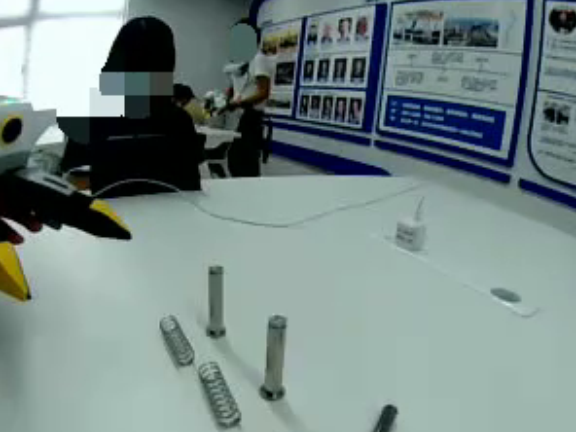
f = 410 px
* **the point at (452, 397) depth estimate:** 0.26 meters
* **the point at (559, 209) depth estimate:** 1.89 meters
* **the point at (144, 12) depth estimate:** 4.22 meters
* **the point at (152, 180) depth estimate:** 0.78 meters
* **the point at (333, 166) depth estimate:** 3.67 meters
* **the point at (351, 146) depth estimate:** 3.44 meters
